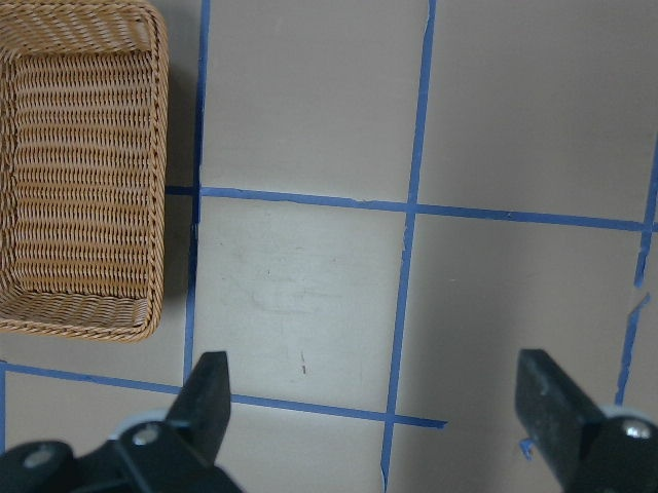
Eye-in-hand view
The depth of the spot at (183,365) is 22 in.
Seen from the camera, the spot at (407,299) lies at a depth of 21 in.
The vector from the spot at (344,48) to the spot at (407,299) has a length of 11 in.
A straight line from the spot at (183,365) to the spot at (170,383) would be 1 in long.
